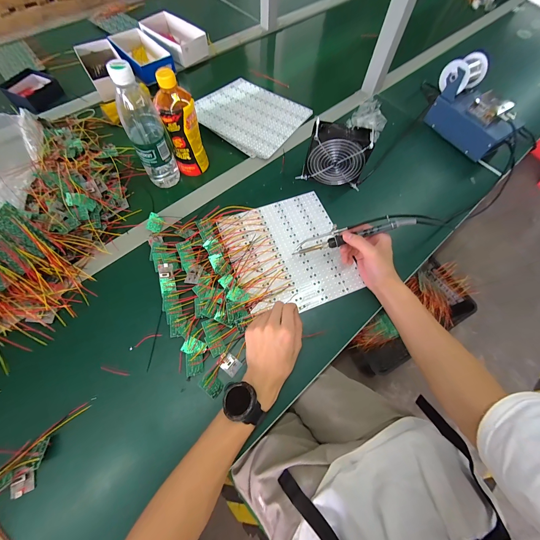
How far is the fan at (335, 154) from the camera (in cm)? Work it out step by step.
Endpoints: (308, 148), (367, 160)
Real size: about 12.5 cm
Size in pixels = sqrt((367 - 308)^2 + (160 - 148)^2) = 60 px
Focal length: about 250 px
Depth = focal length * real size / size in pixels = 250 * 12.5 / 60 = 52.1 cm
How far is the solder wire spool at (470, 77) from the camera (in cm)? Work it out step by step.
Endpoints: (437, 84), (488, 63)
Real size: about 12.6 cm
Size in pixels = sqrt((488 - 437)^2 + (84 - 63)^2) = 55 px
Depth = focal length * real size / size in pixels = 250 * 12.6 / 55 = 57.3 cm
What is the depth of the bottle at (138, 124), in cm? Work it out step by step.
Endpoints: (110, 60), (173, 186)
Real size: about 25.9 cm
Size in pixels = sqrt((173 - 110)^2 + (186 - 60)^2) = 141 px
Depth = focal length * real size / size in pixels = 250 * 25.9 / 141 = 45.9 cm
